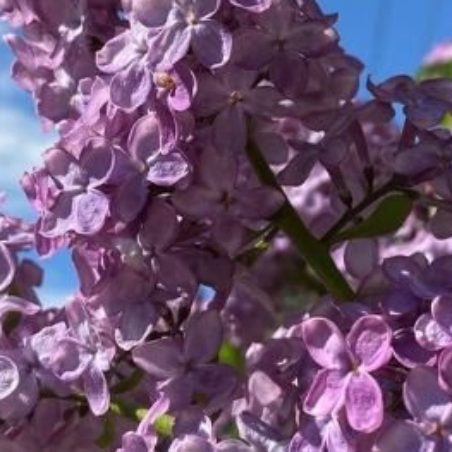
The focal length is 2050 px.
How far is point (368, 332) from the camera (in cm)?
36.0
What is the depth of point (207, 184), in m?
0.37
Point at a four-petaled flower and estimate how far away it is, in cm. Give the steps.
Location: (348, 370)
Edge pixels: (351, 427), (353, 323)
Size in the image = √((353 − 351)² + (427 − 323)²) = 104 px
Physical size ≈ 1.8 cm
Distance from the camera = focal length × physical size ÷ size in the image = 2050 × 1.8 ÷ 104 = 35.5 cm
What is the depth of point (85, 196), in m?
0.37
